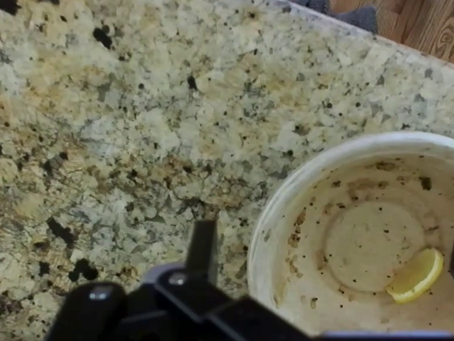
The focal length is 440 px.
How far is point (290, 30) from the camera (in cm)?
33.4
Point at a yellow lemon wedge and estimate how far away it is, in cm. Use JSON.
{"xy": [415, 277], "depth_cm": 35.7}
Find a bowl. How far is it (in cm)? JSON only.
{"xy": [373, 203], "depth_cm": 35.5}
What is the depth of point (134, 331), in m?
0.11
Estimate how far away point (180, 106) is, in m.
0.36
